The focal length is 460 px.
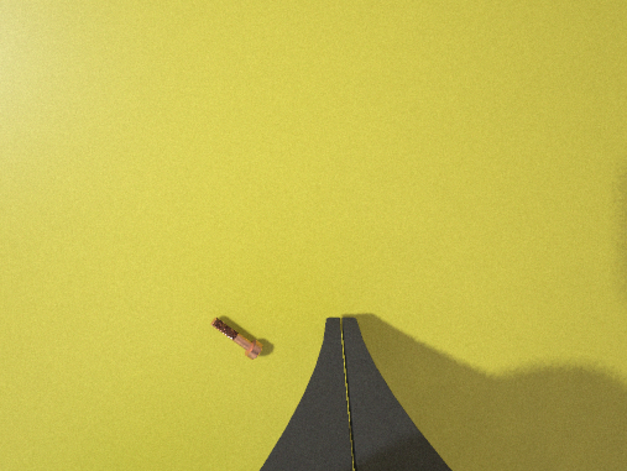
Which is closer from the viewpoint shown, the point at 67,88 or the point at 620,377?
the point at 67,88

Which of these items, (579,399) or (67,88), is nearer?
(67,88)

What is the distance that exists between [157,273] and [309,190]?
51mm

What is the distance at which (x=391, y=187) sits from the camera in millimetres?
139

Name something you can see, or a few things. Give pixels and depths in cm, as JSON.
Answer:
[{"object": "bolt", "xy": [239, 339], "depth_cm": 13.9}]

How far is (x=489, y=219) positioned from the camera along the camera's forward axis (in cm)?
14.7

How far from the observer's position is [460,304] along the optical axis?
153mm

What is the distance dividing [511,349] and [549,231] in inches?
1.68

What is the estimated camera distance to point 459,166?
0.462 feet

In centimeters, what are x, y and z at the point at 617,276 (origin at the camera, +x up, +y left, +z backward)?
(-1.4, -10.5, -16.0)

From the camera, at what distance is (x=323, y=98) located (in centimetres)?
12.9

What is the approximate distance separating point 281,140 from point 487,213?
6.9 centimetres

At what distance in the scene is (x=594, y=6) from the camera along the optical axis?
0.135 m

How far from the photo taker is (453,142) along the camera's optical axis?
139 millimetres

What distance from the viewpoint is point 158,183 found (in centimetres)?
12.8

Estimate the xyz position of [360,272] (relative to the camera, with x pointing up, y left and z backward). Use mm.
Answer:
(-12, -15, -144)
